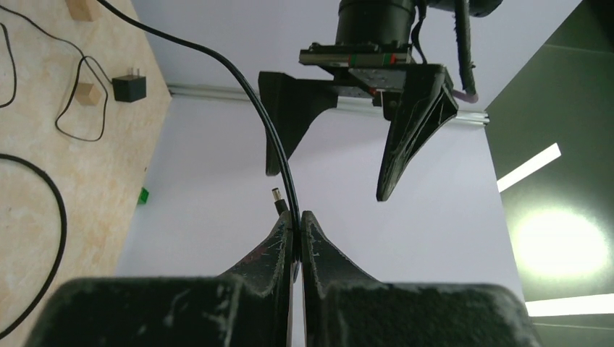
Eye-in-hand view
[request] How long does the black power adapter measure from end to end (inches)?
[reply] 2.7
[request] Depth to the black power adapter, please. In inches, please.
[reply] 23.3
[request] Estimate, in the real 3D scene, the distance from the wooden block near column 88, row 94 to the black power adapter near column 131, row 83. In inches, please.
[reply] 4.7
